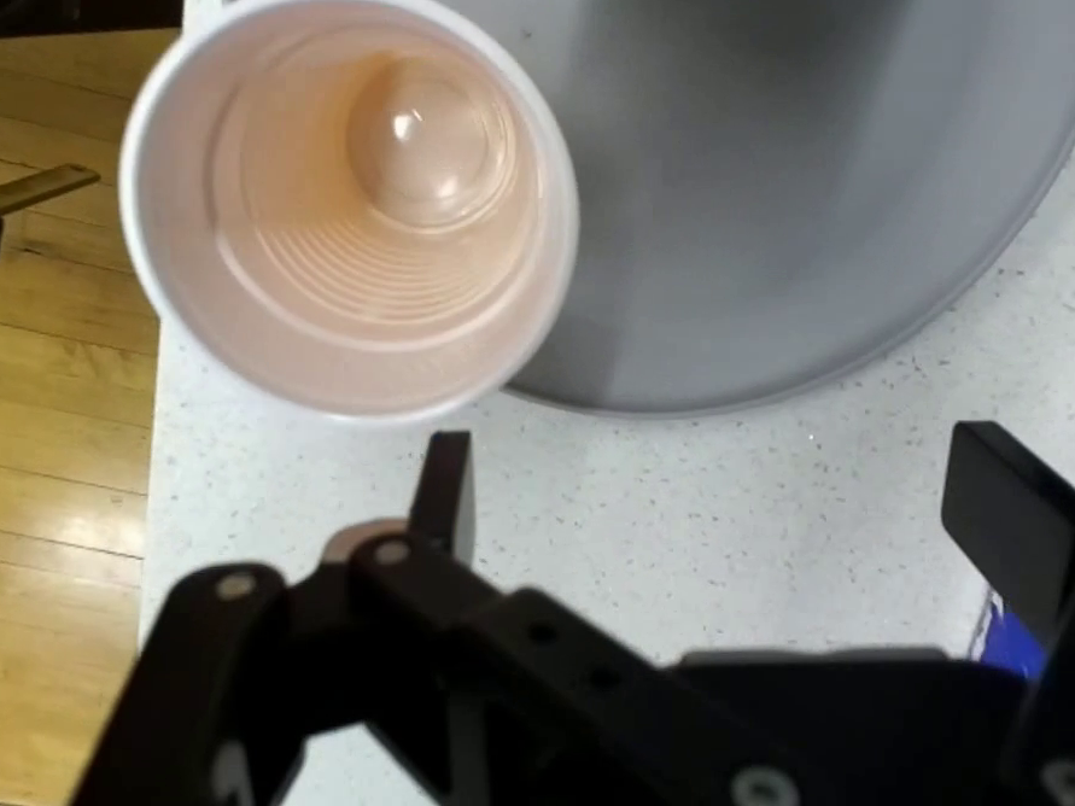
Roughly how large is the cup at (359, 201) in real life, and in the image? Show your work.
Actual size ≈ 9.5 cm
Edges: (140, 92), (561, 302)
Apparent size = √((561 - 140)² + (302 - 92)²) = 470 px
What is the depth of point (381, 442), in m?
0.335
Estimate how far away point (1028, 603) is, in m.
0.135
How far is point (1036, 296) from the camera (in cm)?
31.1
